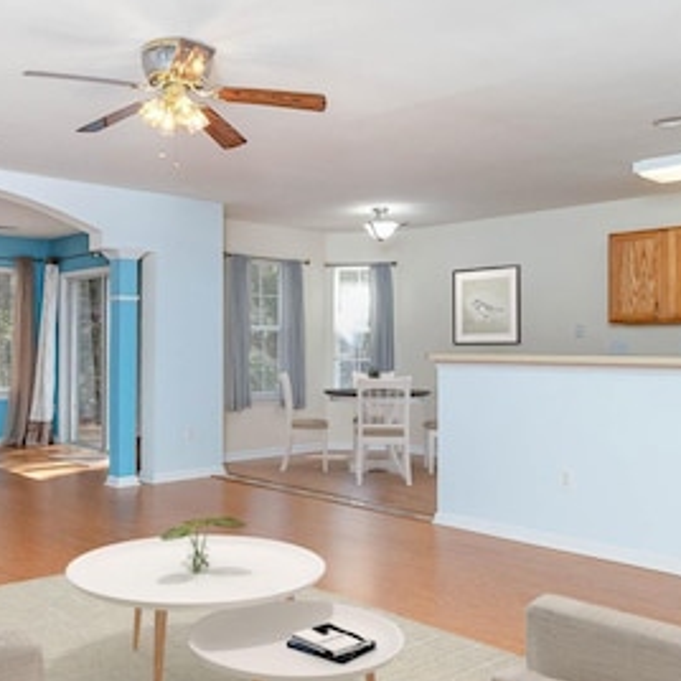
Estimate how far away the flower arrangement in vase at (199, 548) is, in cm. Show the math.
Edges: (187, 567), (240, 520)
Real size ~ 24.0 cm
Size in pixels = sqrt((240 - 187)**2 + (567 - 520)**2) = 71 px
Focal length ~ 800 px
Distance = focal length * real size / size in pixels = 800 * 24.0 / 71 = 270.4 cm
